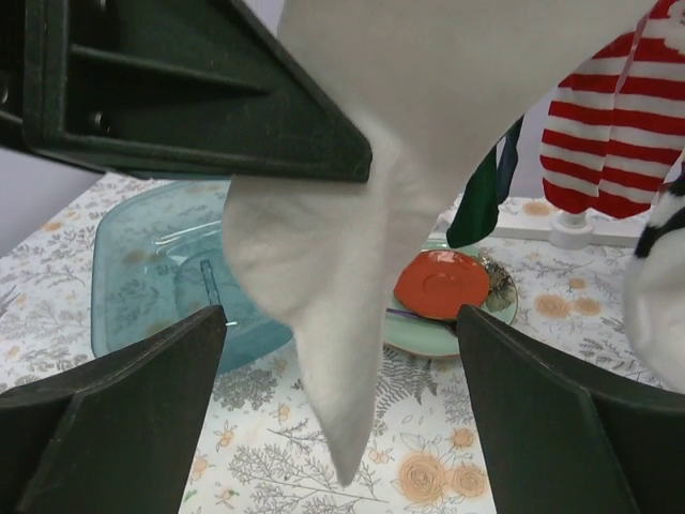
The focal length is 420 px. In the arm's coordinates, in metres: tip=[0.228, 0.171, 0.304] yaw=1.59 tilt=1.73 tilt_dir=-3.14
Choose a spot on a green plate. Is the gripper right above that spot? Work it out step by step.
Green plate: pixel (420, 337)
Where the gripper would land: (338, 315)
Gap right in the image ≈ 0.056 m
Gap up in the image ≈ 0.206 m (as if seen from straight overhead; perspective puts the point's pixel below the landing spot)
Image right, in the arm's axes = (cos(yaw), sin(yaw)) = (cos(1.59), sin(1.59)) = (-0.019, 1.000)
Image up, in the arm's axes = (-sin(yaw), cos(yaw)) = (-1.000, -0.019)
Move = gap right * image right + gap up * image up = 0.056 * (-0.019, 1.000) + 0.206 * (-1.000, -0.019) = (-0.207, 0.052) m
New position = tip + move = (0.228, 0.171) + (-0.207, 0.052) = (0.021, 0.223) m
Length of the move = sqrt((-0.207)^2 + 0.052^2) = 0.213 m
Lined up (within 0.02 m)? 0.213 >= 0.02, so no
